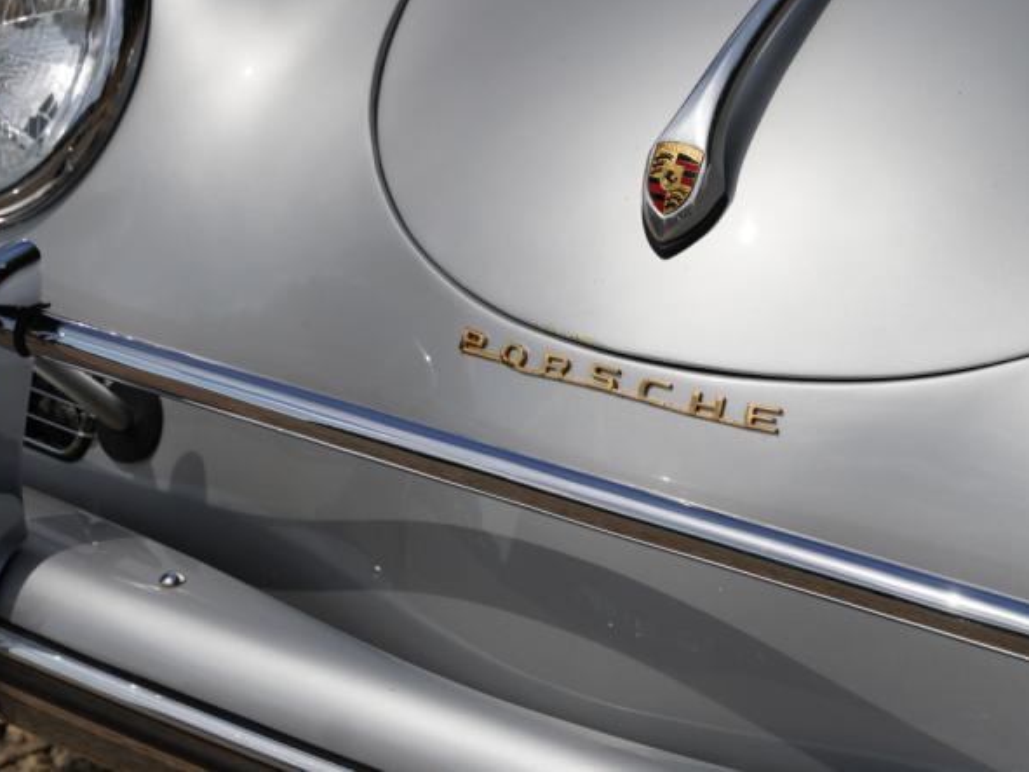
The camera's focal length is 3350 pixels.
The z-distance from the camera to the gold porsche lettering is 1.56 metres.
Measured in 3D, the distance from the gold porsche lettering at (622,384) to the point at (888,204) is 0.15 metres.
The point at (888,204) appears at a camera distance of 1.57 metres.
